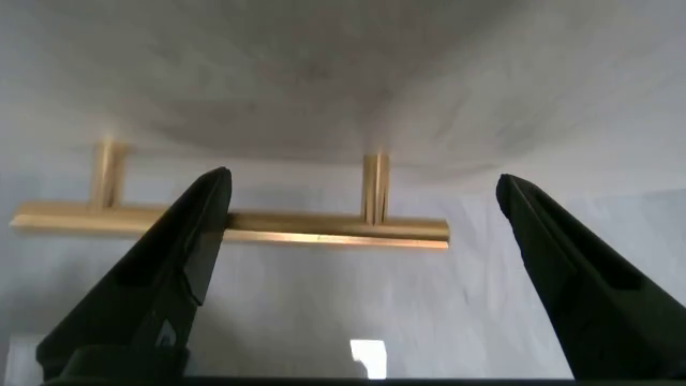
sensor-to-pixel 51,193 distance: 511 mm
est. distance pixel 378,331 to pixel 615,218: 409 mm
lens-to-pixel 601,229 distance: 538 mm
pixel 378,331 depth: 521 mm
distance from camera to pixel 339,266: 523 mm
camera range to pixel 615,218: 542 mm
